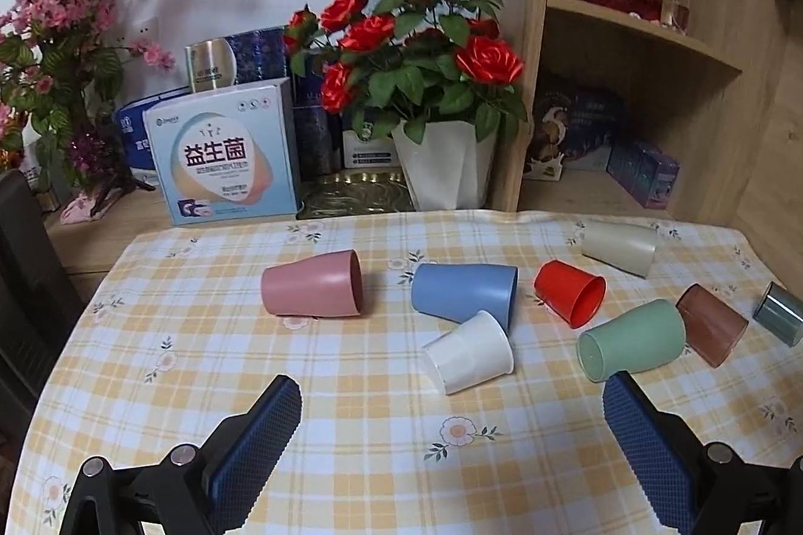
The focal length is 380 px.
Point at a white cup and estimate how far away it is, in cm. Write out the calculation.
Location: (474, 353)
Edges: (432, 382), (506, 335)
Apparent size = sqrt((506 - 432)^2 + (382 - 335)^2) = 88 px
Real size: about 7.6 cm
Depth = focal length * real size / apparent size = 380 * 7.6 / 88 = 32.8 cm
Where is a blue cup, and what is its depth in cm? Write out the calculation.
Location: (453, 293)
Edges: (413, 281), (513, 300)
Apparent size = sqrt((513 - 413)^2 + (300 - 281)^2) = 102 px
Real size: about 10.5 cm
Depth = focal length * real size / apparent size = 380 * 10.5 / 102 = 39.1 cm
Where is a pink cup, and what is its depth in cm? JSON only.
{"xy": [322, 285], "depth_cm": 36.3}
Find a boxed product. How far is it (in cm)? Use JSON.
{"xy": [224, 150], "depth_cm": 52.3}
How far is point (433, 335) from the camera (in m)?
0.394
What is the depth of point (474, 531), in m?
0.234
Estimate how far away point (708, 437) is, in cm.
29.2
